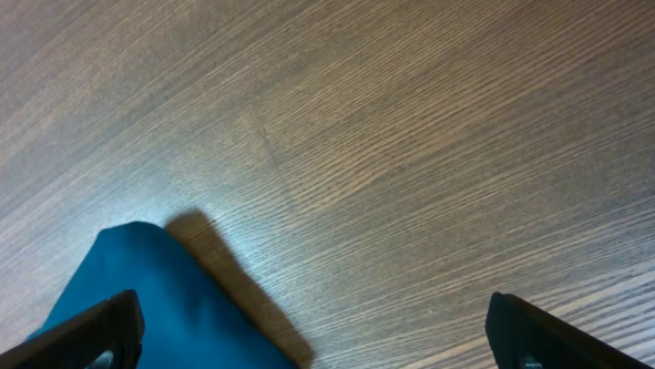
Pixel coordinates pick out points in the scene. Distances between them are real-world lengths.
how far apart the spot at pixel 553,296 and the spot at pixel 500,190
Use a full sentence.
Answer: In the real scene, the spot at pixel 553,296 and the spot at pixel 500,190 are separated by 7.1 cm, point to point.
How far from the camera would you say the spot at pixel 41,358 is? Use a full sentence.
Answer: Relative to the camera, the spot at pixel 41,358 sits at a depth of 6.1 cm.
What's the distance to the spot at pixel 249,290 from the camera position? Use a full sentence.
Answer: The distance from the camera to the spot at pixel 249,290 is 27.9 cm.
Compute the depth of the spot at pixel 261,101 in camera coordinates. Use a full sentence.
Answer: The z-distance from the camera to the spot at pixel 261,101 is 28.0 cm.
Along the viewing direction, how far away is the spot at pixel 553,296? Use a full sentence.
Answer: Measured from the camera, the spot at pixel 553,296 is 21.9 cm away.
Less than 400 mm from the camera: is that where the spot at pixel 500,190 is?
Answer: Yes
